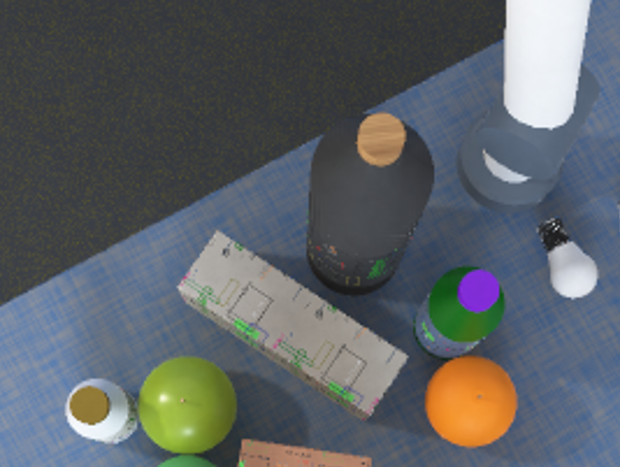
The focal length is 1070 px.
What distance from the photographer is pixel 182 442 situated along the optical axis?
0.878 m

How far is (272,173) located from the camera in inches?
39.49

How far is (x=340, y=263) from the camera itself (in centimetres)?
86.3

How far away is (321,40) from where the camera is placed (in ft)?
6.426

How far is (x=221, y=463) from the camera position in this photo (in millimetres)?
936

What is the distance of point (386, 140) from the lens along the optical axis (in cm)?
68.4

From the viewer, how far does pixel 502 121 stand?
848 millimetres

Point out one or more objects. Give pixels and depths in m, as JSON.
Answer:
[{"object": "bottle", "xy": [103, 412], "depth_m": 0.840}]
